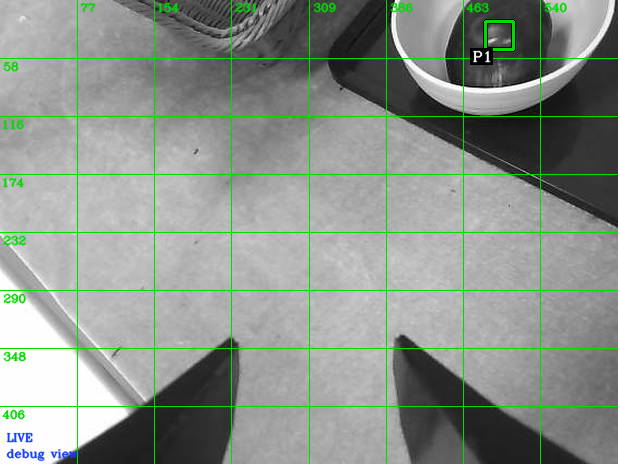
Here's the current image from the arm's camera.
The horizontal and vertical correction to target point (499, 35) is 102 mm right and 76 mm up.
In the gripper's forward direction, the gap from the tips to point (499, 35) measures 191 mm.
